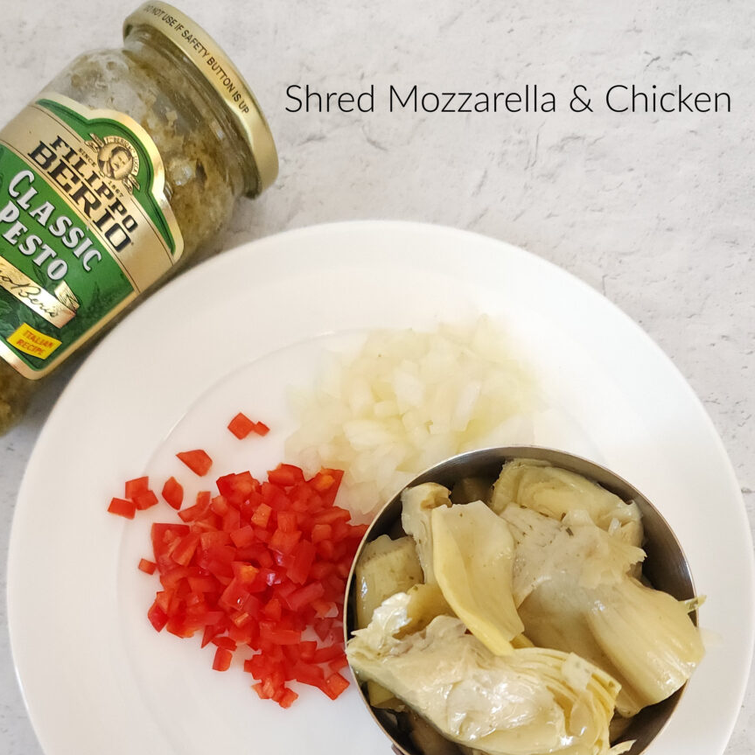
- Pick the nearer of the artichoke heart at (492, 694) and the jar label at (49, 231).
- The artichoke heart.
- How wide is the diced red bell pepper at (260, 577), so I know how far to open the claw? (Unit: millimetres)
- 62 millimetres.
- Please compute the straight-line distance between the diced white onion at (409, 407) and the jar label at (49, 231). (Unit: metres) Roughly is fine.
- 0.11 metres.
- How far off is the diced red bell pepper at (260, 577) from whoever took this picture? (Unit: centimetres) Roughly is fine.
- 31 centimetres.
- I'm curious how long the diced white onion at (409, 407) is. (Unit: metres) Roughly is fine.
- 0.07 metres.
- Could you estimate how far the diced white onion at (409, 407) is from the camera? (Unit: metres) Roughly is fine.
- 0.31 metres.
